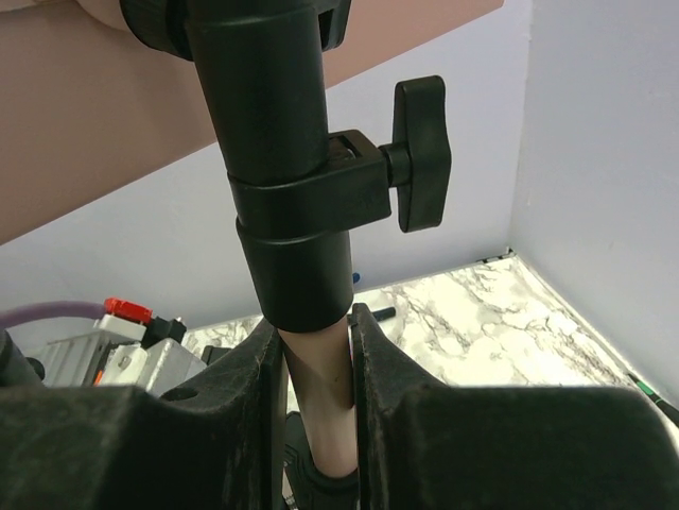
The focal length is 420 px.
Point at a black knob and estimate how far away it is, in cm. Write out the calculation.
Position in the image: (418, 154)
Edge pixels: (409, 81), (423, 227)
Apparent size = sqrt((423 - 409)^2 + (227 - 81)^2) = 147 px
Actual size ≈ 4.0 cm
Distance = focal length * actual size / apparent size = 420 * 4.0 / 147 = 11.4 cm
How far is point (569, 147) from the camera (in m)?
0.566
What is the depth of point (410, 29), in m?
0.162
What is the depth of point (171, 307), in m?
0.702
